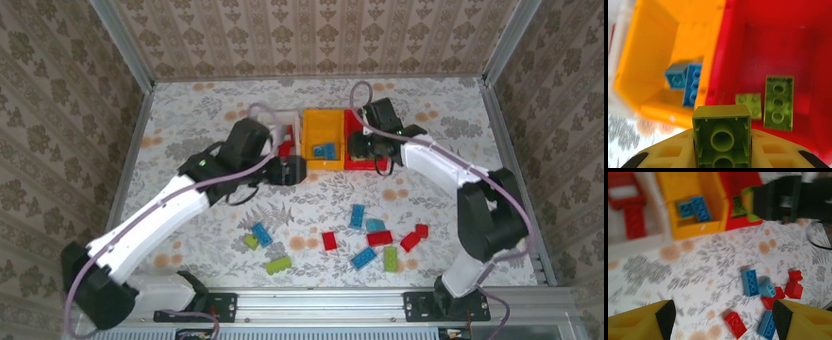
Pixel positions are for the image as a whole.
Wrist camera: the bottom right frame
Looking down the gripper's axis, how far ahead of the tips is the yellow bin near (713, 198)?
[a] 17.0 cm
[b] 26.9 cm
b
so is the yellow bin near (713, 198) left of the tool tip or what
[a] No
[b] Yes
b
